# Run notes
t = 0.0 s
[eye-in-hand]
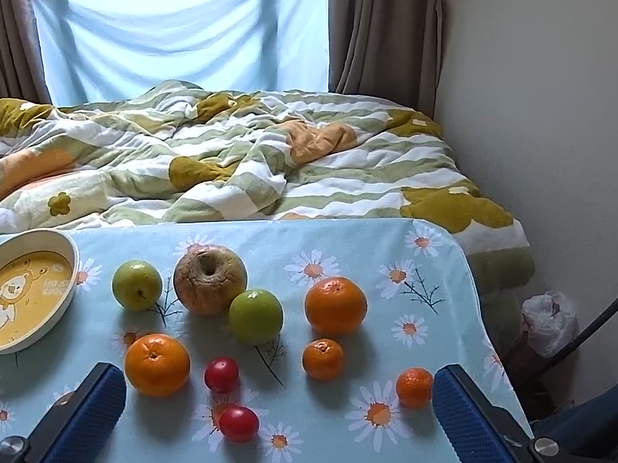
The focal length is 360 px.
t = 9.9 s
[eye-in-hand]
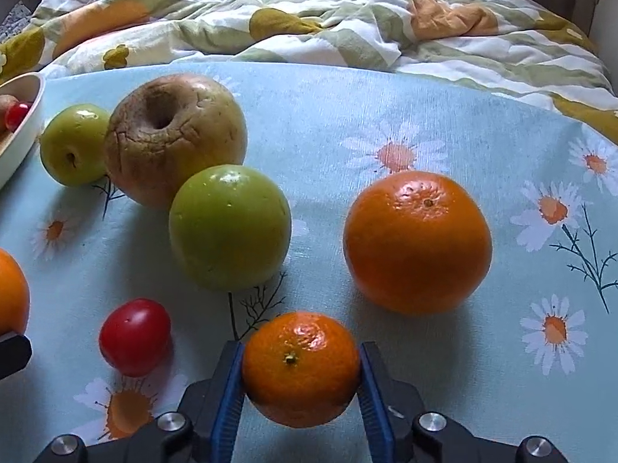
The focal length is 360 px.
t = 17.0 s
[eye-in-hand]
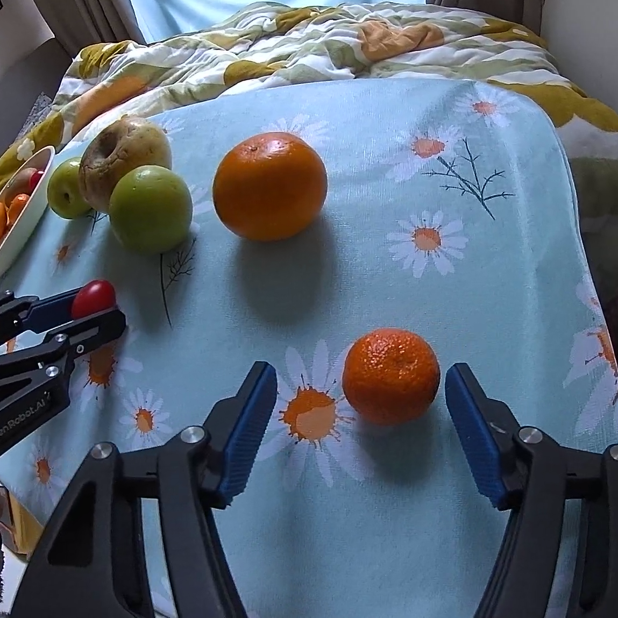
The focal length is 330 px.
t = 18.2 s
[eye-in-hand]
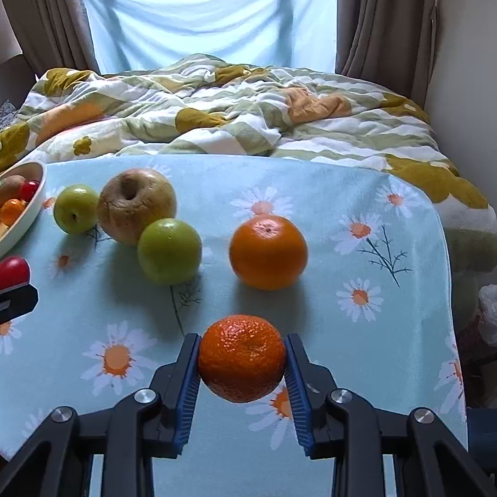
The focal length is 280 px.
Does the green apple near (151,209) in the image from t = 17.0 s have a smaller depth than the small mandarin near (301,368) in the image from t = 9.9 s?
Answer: no
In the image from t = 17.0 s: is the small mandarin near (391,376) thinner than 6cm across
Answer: yes
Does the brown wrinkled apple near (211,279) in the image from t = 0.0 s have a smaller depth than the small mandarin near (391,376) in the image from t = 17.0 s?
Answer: no
